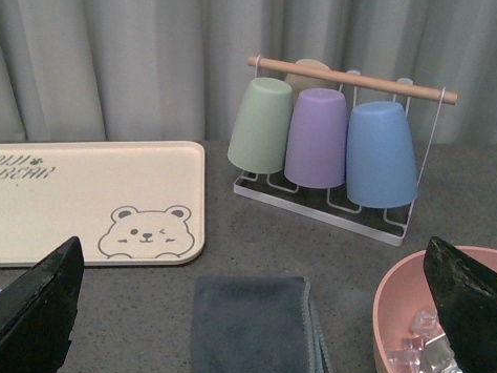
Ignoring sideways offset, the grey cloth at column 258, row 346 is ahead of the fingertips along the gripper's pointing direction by 6 in.
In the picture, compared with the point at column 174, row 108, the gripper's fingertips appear lower.
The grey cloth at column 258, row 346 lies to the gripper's right.
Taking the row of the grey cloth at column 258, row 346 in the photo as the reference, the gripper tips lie above it.
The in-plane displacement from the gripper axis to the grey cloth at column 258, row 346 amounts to 1 in to the right and 11 in down.
